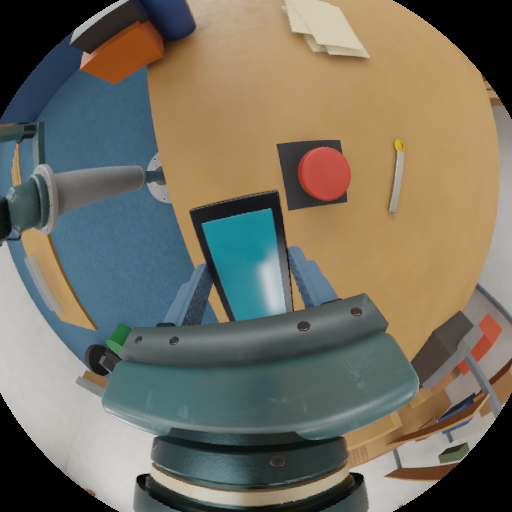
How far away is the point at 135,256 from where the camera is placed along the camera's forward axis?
123.7cm

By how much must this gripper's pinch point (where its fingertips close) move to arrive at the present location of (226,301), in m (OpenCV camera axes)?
(-0.022, 0.036, 0.010)

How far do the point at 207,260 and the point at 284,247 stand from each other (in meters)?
0.07

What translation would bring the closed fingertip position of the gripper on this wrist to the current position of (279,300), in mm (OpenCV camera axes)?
(29, 35, 11)

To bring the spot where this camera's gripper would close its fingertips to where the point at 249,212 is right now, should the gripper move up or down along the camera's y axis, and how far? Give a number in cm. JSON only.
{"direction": "up", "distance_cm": 4.0}

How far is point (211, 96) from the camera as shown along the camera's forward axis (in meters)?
0.18

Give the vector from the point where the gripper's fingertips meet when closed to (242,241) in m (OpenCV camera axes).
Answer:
(-0.004, -0.019, -0.017)

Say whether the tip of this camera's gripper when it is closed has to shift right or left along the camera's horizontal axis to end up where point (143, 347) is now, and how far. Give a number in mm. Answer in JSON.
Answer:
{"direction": "left", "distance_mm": 41}

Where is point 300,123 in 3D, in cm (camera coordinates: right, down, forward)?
(6.9, -20.5, 21.0)

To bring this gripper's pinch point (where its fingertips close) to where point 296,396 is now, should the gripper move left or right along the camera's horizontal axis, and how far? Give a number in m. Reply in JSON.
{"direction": "right", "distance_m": 0.017}

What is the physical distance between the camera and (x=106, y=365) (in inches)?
65.45

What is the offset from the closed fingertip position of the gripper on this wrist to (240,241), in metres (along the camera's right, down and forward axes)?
(-0.006, -0.019, -0.017)

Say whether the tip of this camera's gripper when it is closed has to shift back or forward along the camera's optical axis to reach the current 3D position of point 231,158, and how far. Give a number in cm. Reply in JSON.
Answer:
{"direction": "forward", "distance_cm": 8.3}

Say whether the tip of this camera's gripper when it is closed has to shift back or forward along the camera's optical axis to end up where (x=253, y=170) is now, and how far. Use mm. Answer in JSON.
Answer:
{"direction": "forward", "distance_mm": 92}

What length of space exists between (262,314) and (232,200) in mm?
114

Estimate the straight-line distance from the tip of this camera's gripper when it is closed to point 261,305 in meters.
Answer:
0.04

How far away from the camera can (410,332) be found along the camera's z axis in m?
0.49

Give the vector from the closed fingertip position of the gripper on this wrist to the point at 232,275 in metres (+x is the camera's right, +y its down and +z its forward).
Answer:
(-0.014, 0.009, -0.003)

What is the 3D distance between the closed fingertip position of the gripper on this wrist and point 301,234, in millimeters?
170

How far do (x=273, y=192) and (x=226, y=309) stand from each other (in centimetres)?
11.8
